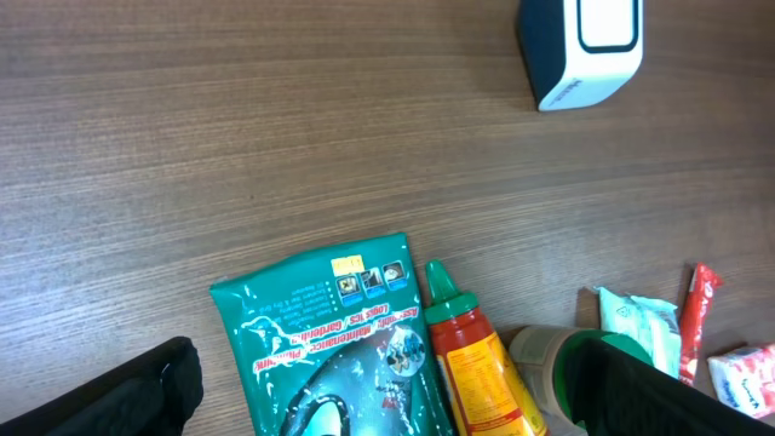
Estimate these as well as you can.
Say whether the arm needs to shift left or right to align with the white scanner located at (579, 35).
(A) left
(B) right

(B) right

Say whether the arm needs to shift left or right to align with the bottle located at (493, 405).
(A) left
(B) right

(B) right

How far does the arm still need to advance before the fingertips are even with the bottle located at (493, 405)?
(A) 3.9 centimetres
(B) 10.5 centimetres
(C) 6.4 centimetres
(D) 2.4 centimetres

(B) 10.5 centimetres

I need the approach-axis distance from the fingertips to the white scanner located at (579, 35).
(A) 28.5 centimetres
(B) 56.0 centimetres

(A) 28.5 centimetres

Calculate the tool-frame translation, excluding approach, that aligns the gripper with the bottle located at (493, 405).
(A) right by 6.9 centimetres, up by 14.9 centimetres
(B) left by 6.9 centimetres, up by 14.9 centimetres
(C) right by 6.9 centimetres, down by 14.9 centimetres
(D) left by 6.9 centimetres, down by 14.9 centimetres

(C) right by 6.9 centimetres, down by 14.9 centimetres

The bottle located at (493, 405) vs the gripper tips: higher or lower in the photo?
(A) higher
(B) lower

(B) lower

